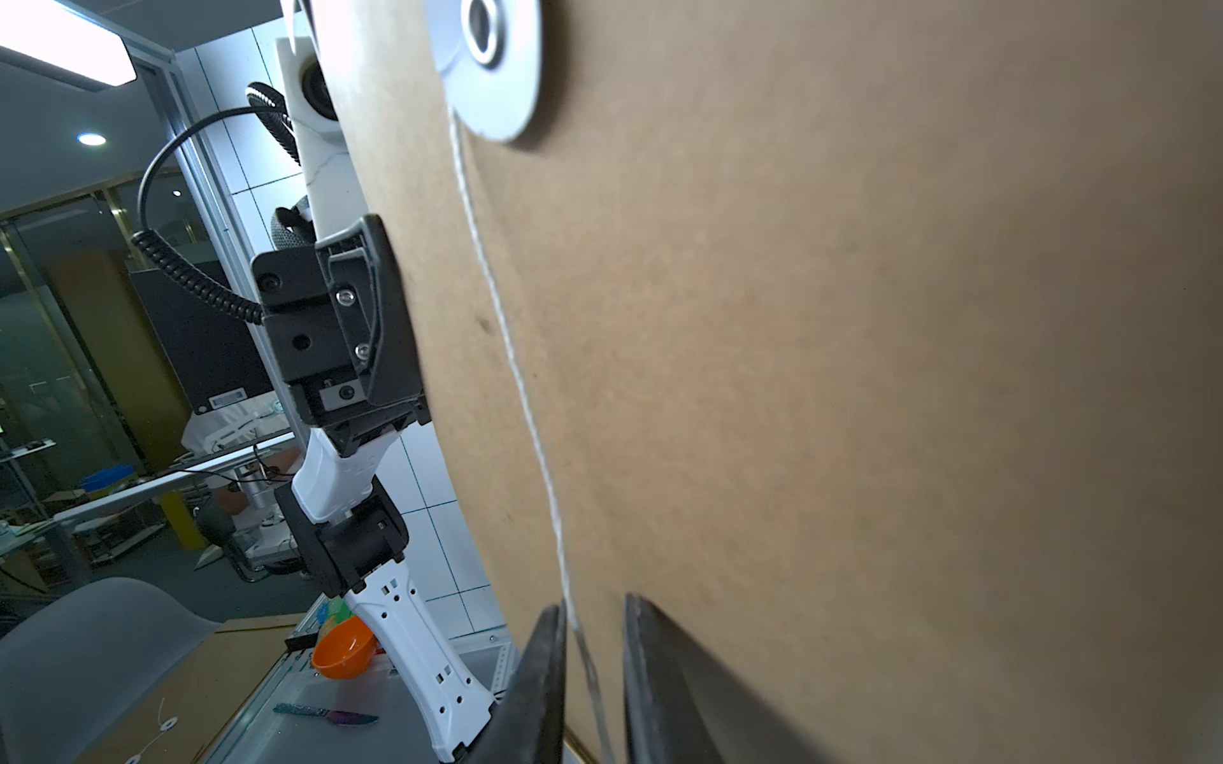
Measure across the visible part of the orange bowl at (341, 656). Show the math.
Physical size ≈ 9.8 cm
Opposite edges: (328, 633), (363, 671)
Size in pixels = sqrt((363 - 328)^2 + (671 - 633)^2) = 52 px
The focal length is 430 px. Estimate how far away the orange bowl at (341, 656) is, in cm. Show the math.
Distance = focal length * physical size / size in pixels = 430 * 9.8 / 52 = 81.0 cm
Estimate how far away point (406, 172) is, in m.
0.107
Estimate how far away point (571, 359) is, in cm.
8.1
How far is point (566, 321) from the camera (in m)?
0.078
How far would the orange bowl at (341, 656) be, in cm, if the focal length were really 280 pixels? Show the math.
Distance = focal length * physical size / size in pixels = 280 * 9.8 / 52 = 52.8 cm
